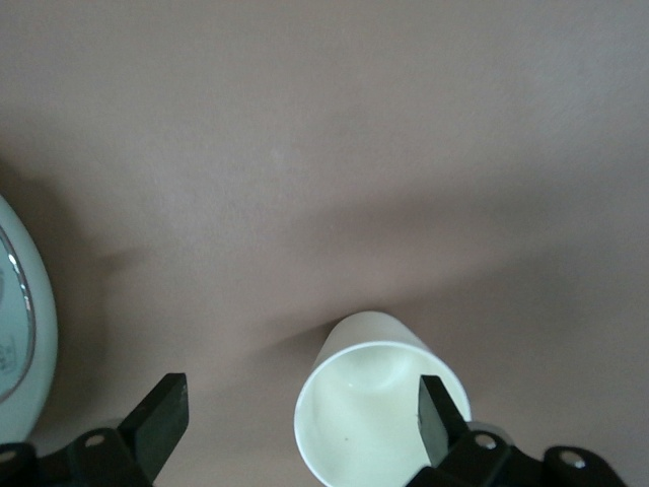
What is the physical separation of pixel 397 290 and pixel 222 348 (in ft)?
0.39

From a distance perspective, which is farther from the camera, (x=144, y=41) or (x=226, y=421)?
(x=226, y=421)

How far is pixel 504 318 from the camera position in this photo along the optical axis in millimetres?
245

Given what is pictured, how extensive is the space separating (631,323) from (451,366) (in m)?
0.11

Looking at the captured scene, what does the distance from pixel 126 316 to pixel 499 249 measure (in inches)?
9.49

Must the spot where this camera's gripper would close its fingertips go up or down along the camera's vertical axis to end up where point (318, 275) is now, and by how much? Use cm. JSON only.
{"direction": "up", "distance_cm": 4.5}

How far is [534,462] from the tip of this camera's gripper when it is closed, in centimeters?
9.0

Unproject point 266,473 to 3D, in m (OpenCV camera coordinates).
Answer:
(-0.042, 0.152, 0.263)

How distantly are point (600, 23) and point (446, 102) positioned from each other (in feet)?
0.32

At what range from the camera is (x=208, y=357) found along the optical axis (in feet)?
0.84

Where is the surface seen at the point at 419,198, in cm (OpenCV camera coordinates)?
(5.6, -3.0, 23.9)

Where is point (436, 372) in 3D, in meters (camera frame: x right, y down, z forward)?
(0.053, 0.060, 0.189)

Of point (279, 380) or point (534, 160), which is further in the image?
point (279, 380)

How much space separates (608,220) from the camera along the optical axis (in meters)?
0.24

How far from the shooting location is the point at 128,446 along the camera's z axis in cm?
11.1

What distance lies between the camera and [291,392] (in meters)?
0.26

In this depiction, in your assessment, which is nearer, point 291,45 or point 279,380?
point 291,45

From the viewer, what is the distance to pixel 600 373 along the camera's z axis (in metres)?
0.25

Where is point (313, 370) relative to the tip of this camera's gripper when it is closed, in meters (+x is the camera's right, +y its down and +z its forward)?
(0.004, -0.009, 0.007)

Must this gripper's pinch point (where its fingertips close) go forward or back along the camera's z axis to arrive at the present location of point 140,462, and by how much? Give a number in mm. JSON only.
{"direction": "back", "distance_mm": 51}

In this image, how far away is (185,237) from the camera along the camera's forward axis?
0.25 m

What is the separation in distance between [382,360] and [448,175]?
12.2 cm

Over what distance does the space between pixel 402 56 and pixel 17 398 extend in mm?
282

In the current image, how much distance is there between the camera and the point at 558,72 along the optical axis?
0.23 metres

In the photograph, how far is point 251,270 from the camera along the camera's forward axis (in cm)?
24.8
